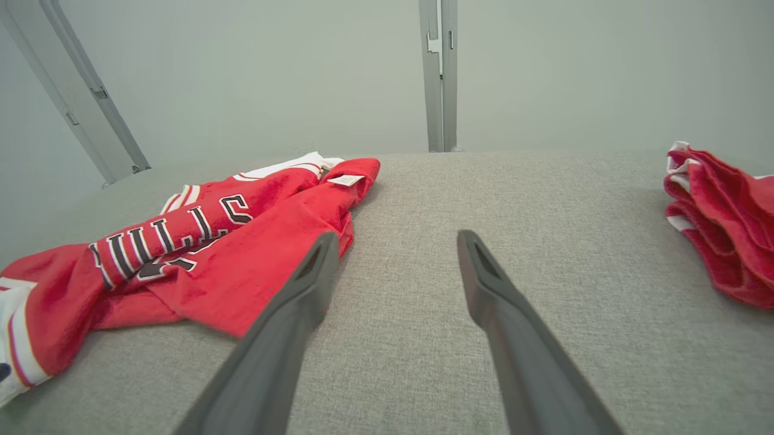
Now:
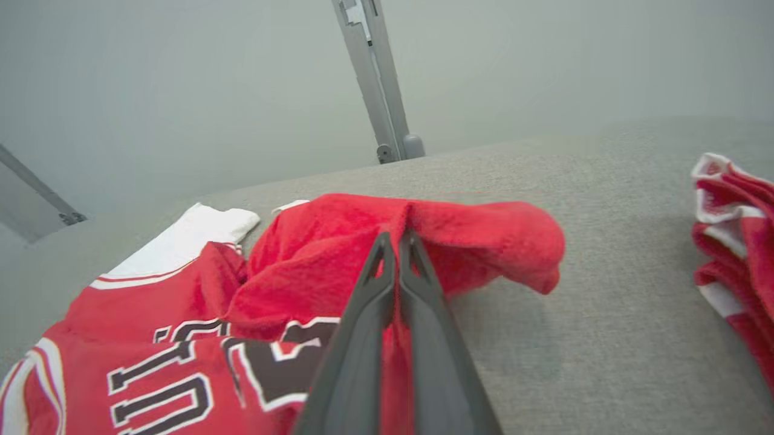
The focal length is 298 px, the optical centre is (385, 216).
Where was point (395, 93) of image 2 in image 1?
[452, 111]
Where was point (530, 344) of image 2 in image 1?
[560, 232]
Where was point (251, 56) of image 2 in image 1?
[345, 63]
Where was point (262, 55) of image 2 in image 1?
[354, 64]
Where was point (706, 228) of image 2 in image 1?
[671, 177]
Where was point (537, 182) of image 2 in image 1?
[568, 166]
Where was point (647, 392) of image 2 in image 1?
[629, 255]
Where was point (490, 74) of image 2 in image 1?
[532, 107]
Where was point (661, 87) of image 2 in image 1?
[672, 140]
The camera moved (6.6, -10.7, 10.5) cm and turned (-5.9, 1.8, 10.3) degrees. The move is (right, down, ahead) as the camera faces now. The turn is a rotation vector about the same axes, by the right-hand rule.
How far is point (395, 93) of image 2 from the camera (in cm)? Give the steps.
Same point in image 1: (452, 111)
Lens distortion: small
With the camera's turn undone = (452, 111) rotated by (5.9, -1.8, -10.3) degrees = (422, 66)
Parallax in x = 422 - 395 = 27 px
Pixels from centre = 422 - 385 = 37 px
Depth = (focal length * move right - pixels from centre * move ahead) / parallax = (298 * 6.6 - 37 * 10.5) / 27 = (1966.8 - 388.5) / 27 = 1578.3 / 27 = 58.5 cm
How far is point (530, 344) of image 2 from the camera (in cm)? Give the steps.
Same point in image 1: (560, 232)
Lens distortion: small
With the camera's turn undone = (560, 232) rotated by (5.9, -1.8, -10.3) degrees = (546, 171)
Parallax in y = 171 - 344 = -173 px
Pixels from centre = 171 - 216 = -45 px
Depth = (focal length * move down - pixels from centre * move ahead) / parallax = (298 * (-10.7) - (-45) * 10.5) / (-173) = (-3188.6 - (-472.5)) / (-173) = -2716.1 / (-173) = 15.7 cm
